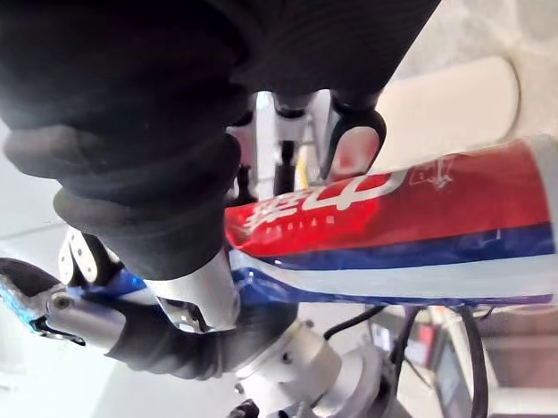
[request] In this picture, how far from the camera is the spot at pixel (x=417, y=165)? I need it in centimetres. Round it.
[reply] 9
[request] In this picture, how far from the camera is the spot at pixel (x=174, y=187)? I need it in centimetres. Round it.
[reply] 6
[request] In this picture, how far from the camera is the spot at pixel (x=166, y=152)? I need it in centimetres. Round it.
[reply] 5
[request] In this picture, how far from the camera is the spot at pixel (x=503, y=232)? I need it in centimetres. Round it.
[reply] 7
